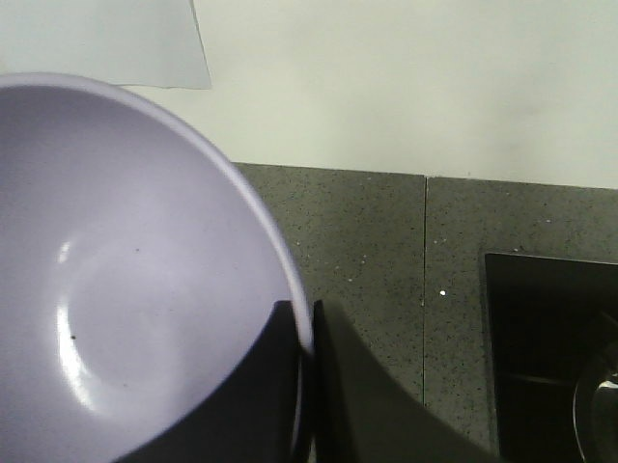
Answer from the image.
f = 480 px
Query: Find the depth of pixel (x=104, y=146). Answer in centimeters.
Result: 14 centimeters.
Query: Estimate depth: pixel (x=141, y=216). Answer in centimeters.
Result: That's 15 centimeters.
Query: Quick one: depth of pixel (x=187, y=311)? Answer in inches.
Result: Somewhere near 6 inches.
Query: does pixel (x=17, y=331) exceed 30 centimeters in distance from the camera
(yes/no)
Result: No
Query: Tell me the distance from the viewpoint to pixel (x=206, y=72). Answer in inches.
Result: 20 inches, roughly.
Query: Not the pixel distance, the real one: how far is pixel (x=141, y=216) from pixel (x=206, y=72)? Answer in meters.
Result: Somewhere around 0.38 meters.
